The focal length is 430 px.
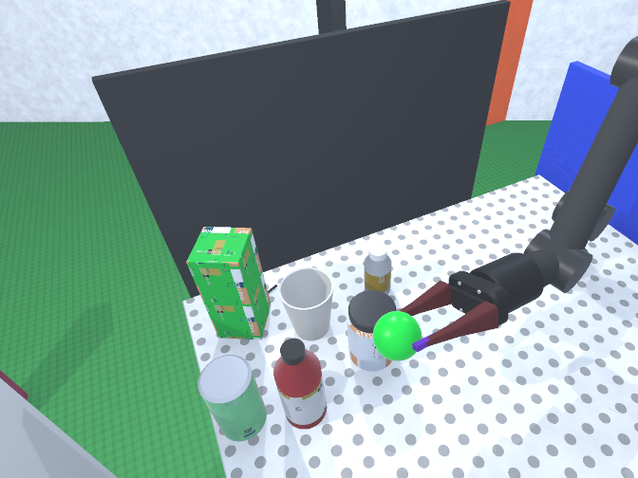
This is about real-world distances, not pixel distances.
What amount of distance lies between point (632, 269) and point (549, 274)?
340 mm

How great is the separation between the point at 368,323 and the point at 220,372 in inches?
7.93

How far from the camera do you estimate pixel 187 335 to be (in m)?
1.91

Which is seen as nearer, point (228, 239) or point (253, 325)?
point (228, 239)

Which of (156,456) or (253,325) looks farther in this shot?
(156,456)

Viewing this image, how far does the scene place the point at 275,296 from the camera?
0.80 m

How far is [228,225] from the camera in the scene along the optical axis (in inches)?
40.65

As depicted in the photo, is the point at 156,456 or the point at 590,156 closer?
the point at 590,156

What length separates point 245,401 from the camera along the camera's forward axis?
0.55 m

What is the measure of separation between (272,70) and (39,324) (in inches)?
70.55

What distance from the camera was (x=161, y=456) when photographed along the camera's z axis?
1551mm

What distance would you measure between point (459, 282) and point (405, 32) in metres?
0.60

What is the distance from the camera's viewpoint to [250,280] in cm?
65.8

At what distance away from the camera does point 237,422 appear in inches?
22.41

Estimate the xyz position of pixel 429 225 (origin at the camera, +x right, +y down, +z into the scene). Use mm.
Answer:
(235, -29, 899)

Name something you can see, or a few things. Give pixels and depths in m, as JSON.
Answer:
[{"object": "ball", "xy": [396, 336], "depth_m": 0.470}, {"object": "can", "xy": [233, 396], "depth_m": 0.532}, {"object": "cup", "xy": [306, 295], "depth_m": 0.733}, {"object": "box", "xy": [231, 282], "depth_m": 0.633}]

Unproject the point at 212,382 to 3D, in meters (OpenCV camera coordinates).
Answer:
(-0.130, 0.177, 0.547)

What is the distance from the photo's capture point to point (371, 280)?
0.74m
